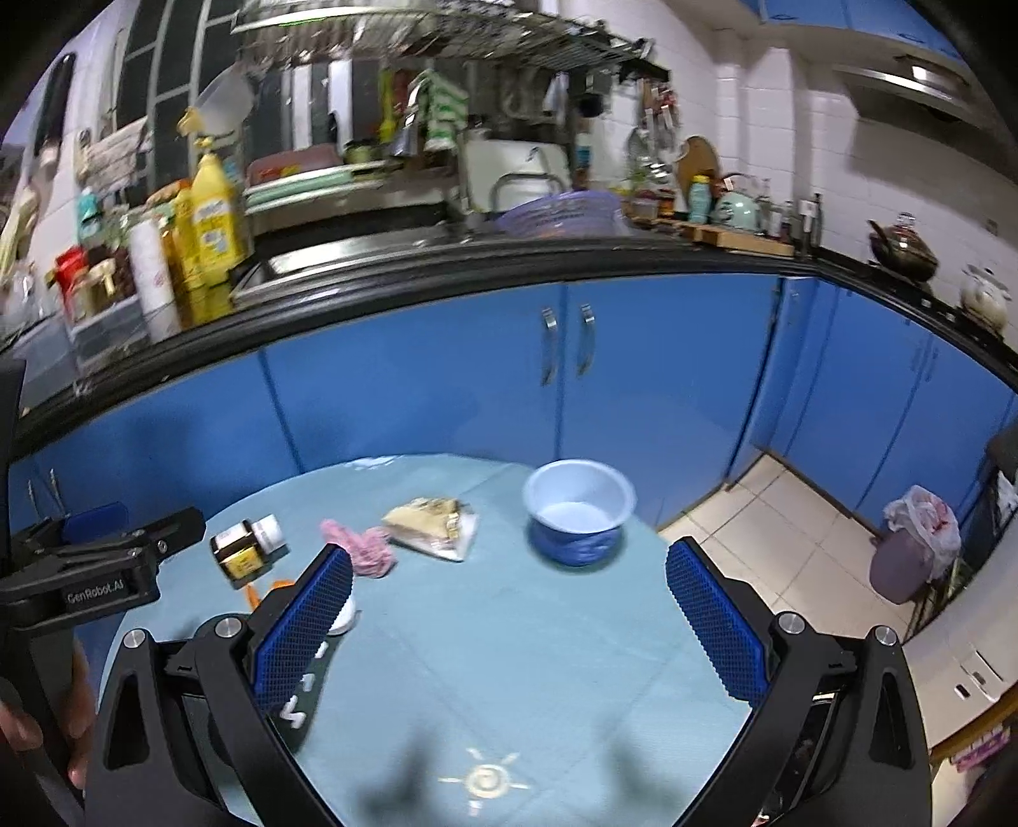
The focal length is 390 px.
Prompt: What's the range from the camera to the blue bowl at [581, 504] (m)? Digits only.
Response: 0.338

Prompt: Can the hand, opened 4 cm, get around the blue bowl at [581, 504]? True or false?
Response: False.

